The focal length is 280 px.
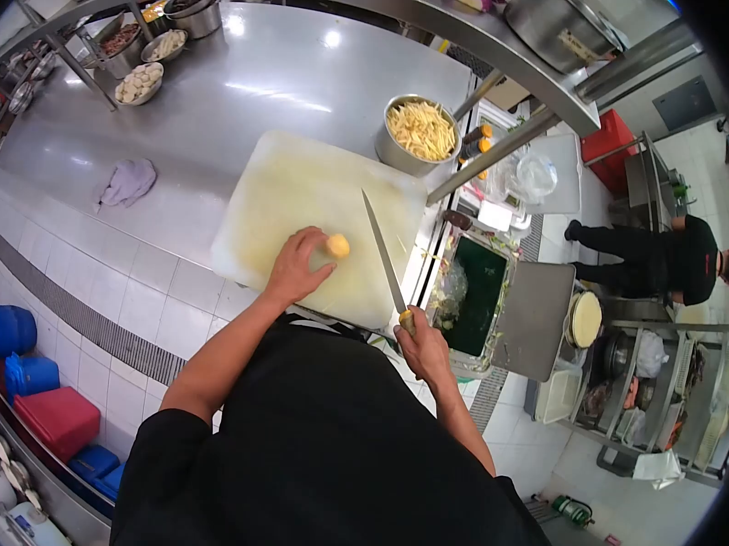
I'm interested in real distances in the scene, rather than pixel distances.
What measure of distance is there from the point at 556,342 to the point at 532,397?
1278 millimetres

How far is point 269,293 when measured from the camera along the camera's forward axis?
0.471 m

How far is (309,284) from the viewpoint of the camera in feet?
1.609

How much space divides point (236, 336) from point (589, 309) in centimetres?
195.7

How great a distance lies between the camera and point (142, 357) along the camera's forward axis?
1.249 m

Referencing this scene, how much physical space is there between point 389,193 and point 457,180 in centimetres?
15.1

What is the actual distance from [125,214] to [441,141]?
2.512 ft

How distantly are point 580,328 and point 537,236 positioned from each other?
75.8cm

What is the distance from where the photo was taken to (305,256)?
0.476 metres

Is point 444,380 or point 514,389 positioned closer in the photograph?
point 444,380

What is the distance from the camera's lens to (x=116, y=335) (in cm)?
117.6

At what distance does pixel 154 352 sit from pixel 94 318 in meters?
0.478

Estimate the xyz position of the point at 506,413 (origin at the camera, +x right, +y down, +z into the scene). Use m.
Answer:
(1.051, 0.996, 1.669)

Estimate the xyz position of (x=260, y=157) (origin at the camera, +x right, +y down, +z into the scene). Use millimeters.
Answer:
(-214, -245, 528)

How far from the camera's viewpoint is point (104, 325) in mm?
1134

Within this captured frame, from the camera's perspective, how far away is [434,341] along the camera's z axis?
17.93 inches

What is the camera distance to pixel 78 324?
1062 mm

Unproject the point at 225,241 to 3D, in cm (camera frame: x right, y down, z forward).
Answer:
(-28.1, -6.7, 52.0)

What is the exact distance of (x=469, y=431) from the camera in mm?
398
